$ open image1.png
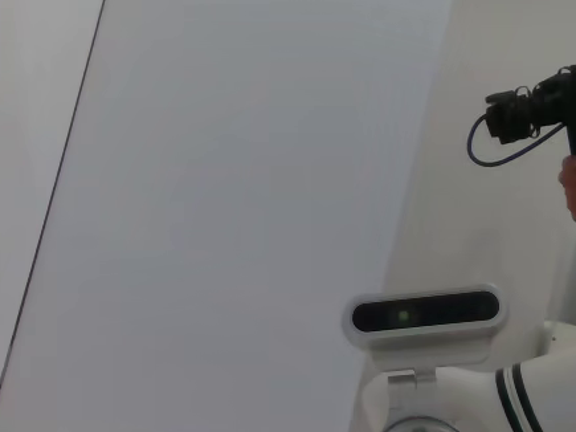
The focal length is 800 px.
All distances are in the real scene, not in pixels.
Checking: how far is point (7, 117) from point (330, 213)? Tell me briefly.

Around 0.351 metres.

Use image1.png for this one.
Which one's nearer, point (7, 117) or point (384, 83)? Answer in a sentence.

I'd say point (7, 117).

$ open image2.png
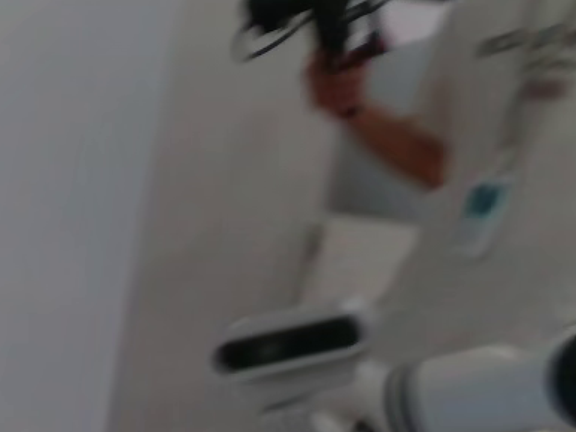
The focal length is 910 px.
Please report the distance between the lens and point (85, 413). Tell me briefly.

Close to 0.800 metres.

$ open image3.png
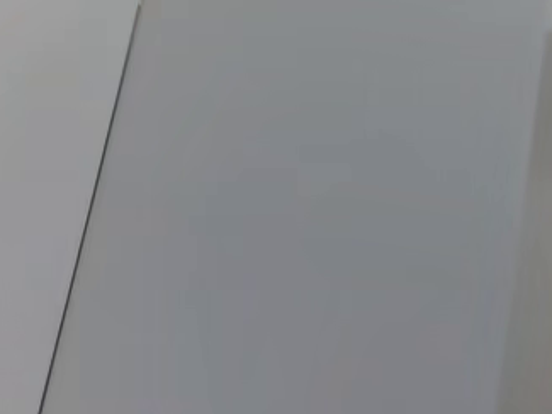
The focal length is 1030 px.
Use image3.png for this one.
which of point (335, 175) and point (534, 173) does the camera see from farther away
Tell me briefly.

Point (534, 173).

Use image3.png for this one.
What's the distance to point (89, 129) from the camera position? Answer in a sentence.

It's 0.953 metres away.

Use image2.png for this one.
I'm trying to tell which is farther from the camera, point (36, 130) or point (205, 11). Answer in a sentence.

My answer is point (205, 11).

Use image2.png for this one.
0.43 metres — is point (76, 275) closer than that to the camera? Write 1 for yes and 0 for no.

0

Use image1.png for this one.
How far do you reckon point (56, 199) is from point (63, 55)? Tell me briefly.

Approximately 0.159 metres.

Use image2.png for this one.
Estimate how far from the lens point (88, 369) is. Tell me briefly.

Close to 0.799 metres.

